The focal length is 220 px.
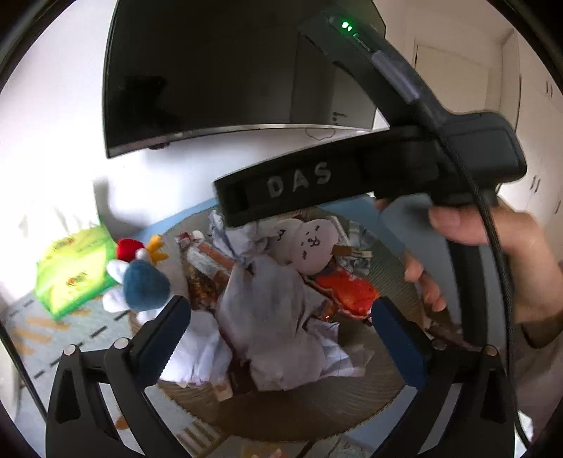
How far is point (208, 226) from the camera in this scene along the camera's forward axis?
0.252m

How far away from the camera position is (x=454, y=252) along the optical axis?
0.224 feet

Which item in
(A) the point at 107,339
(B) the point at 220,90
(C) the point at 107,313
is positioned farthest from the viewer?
(B) the point at 220,90

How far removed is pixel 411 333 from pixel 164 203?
0.386 m

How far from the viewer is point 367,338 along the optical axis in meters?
0.177

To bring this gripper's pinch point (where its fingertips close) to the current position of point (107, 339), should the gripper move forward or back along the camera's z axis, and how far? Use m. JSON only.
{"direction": "forward", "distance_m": 0.026}

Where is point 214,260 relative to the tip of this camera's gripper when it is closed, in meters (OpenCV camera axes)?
(-0.064, -0.010, 0.075)

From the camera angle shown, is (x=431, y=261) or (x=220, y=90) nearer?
(x=431, y=261)

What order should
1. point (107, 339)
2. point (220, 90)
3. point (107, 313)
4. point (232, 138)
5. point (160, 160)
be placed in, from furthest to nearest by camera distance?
point (232, 138) → point (160, 160) → point (220, 90) → point (107, 313) → point (107, 339)

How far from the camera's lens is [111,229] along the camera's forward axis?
270 millimetres

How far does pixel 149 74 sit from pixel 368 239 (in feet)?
1.027

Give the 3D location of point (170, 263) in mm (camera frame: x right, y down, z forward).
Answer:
(-113, 30, 202)

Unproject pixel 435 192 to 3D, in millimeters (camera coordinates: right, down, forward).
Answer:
(61, -16, 67)

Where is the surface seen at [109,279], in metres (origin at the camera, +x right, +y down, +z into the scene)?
(-0.216, 0.057, 0.208)

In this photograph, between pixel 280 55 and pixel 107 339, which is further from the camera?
pixel 280 55

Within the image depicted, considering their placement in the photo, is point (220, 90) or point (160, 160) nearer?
point (220, 90)

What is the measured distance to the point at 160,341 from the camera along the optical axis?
0.242ft

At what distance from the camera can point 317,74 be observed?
1.187 feet

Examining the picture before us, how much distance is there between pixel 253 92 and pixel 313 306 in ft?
0.968

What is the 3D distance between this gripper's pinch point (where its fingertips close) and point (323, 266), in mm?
95

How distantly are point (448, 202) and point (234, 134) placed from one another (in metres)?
0.412

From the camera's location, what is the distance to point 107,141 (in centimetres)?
14.7

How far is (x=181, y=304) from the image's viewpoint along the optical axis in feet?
0.313

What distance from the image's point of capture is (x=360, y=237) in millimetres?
254

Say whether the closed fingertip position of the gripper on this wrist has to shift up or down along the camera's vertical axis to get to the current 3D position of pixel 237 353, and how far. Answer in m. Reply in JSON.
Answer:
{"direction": "down", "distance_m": 0.061}

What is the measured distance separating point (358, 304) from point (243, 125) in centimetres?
27.9

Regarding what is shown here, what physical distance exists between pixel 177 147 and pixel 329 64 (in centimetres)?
38.0
